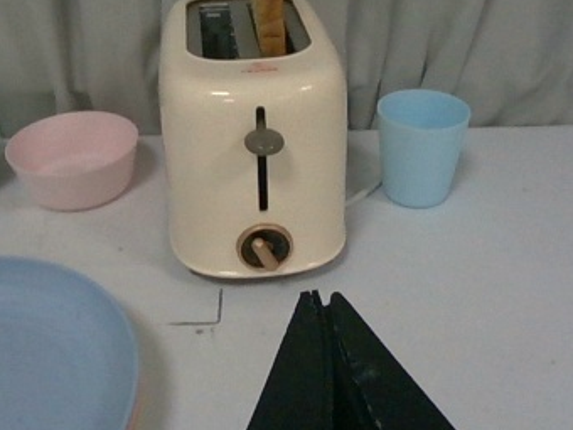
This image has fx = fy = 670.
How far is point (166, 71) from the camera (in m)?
0.460
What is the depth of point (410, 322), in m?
0.462
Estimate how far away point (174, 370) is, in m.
0.435
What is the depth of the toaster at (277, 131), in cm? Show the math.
Physical size: about 12.4 cm
Opposite edges: (164, 140), (345, 127)
Size in the image = sqrt((345 - 164)^2 + (140 - 127)^2) = 181 px
Depth = focal length * physical size / size in the image = 670 * 12.4 / 181 = 45.9 cm
